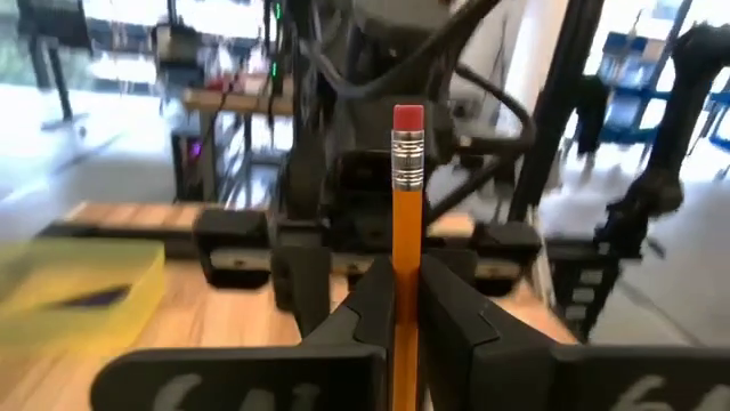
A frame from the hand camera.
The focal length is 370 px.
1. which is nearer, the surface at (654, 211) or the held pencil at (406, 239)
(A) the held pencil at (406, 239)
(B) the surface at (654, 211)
A
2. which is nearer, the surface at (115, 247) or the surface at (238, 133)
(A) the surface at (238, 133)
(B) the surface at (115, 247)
B
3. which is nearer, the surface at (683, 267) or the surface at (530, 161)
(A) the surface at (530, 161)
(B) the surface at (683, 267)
A
